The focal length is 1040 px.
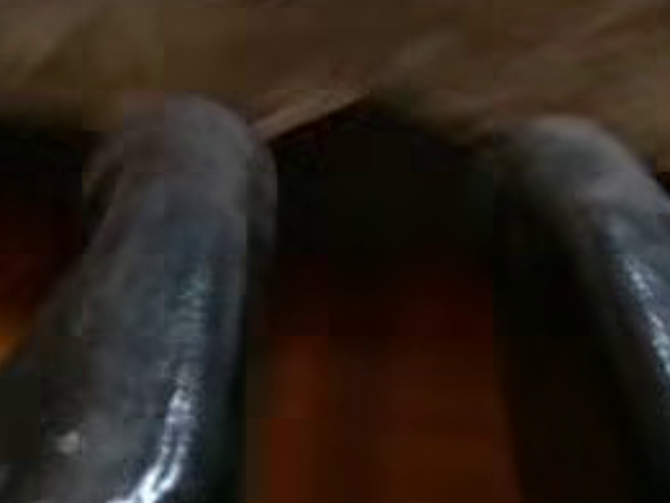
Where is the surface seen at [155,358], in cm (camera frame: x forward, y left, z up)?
(6.1, 1.1, -0.6)

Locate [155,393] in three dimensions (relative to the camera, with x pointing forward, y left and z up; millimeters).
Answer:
(59, 10, -8)

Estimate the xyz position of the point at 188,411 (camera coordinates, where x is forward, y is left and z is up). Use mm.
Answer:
(59, 8, -9)

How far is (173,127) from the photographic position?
84 mm

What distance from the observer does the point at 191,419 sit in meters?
0.059

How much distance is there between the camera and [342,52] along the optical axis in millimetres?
518

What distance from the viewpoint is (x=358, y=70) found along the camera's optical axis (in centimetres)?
53.3

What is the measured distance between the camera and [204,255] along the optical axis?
68mm

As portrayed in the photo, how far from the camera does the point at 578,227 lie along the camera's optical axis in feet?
0.247

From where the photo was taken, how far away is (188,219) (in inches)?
2.79

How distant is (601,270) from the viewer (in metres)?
0.071

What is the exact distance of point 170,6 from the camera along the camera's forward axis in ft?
1.609
